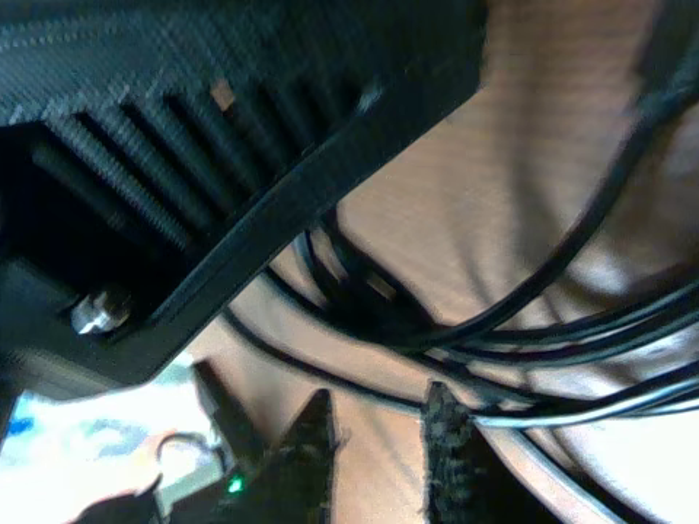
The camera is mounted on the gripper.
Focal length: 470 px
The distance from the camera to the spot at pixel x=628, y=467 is 11.1 centimetres.
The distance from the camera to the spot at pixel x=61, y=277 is 6.3 centimetres.
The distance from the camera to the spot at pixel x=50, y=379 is 7.3 centimetres.
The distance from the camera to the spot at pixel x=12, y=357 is 6.6 centimetres.
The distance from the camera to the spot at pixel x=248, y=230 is 6.6 centimetres.
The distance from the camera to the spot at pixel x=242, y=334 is 39.1 centimetres.
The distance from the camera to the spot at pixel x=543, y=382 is 12.6 centimetres.
